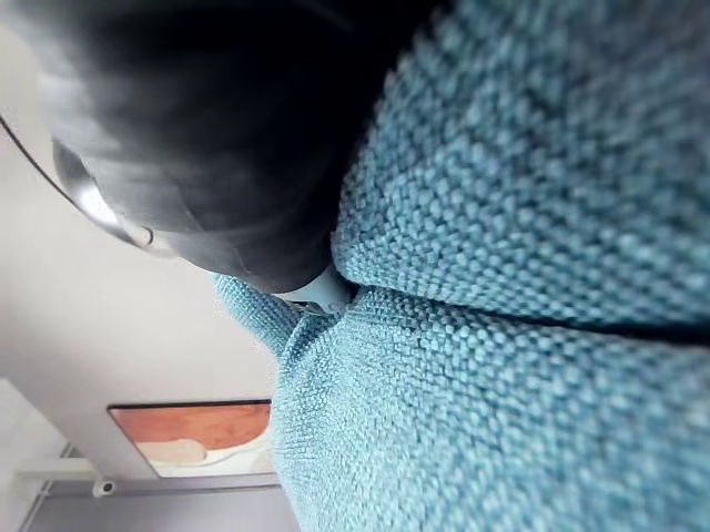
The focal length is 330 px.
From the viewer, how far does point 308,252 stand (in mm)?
71

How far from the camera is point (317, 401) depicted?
103 millimetres

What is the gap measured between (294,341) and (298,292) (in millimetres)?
39

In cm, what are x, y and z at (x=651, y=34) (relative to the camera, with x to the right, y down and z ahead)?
(3.2, -2.6, 3.4)

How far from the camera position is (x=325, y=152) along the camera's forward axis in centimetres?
6.1

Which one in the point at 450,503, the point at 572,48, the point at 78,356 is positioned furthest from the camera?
the point at 78,356

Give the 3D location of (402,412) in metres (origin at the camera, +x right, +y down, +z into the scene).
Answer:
(0.012, 0.029, 0.074)

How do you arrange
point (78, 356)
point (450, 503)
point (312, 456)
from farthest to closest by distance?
1. point (78, 356)
2. point (312, 456)
3. point (450, 503)

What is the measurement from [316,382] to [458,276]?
64mm

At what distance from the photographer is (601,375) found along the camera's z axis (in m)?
0.05

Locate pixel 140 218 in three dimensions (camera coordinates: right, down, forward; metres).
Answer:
(-0.038, -0.011, 0.062)

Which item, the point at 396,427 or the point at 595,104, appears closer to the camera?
the point at 595,104

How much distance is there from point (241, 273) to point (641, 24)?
0.231 feet

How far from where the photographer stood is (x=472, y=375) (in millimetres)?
61

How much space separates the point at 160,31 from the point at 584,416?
0.07 m

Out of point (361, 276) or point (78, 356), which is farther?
point (78, 356)

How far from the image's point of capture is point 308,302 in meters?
0.09

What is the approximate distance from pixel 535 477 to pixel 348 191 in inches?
2.22

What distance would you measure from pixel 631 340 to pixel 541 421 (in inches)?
0.67

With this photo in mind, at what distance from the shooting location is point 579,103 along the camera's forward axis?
0.04 meters

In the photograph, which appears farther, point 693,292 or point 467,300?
point 467,300

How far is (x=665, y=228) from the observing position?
0.04m

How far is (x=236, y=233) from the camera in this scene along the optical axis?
6.3 cm
